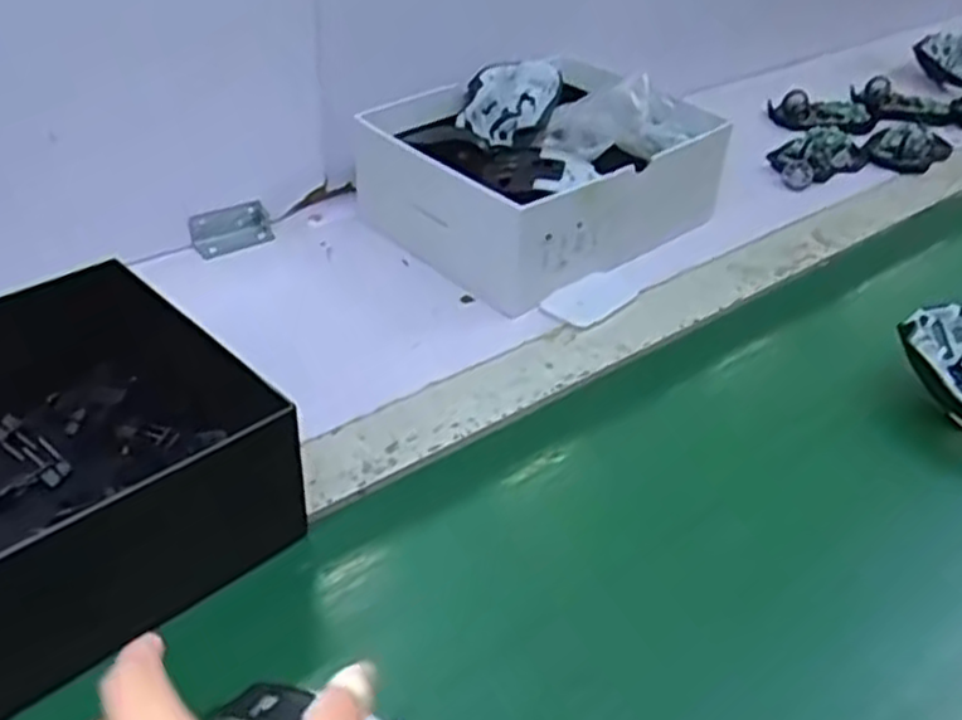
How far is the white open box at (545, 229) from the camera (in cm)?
72.1
